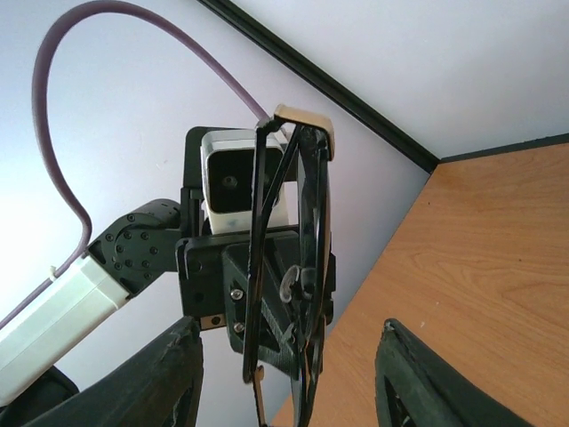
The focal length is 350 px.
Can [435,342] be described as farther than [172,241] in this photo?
Yes

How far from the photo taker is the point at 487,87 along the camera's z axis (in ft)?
1.508

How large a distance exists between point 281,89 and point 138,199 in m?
0.367

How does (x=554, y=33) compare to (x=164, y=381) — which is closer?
(x=164, y=381)

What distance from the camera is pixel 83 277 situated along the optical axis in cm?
29.1

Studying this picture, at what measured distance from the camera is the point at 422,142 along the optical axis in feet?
2.349

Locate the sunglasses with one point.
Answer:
(307, 221)

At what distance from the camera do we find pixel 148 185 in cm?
68.8

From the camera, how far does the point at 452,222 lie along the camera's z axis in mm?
537

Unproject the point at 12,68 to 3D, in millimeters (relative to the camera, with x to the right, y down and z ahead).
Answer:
(-501, -265, 635)

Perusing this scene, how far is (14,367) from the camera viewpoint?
0.309 meters

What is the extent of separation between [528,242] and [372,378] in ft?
0.876

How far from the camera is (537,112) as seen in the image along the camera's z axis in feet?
1.463

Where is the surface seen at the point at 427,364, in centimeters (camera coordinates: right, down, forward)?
(2.8, 3.0, 6.7)

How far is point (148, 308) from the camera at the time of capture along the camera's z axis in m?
0.699

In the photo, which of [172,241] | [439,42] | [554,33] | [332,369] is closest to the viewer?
[172,241]

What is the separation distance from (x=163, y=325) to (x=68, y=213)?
28.4cm

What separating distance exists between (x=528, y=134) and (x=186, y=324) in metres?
0.571
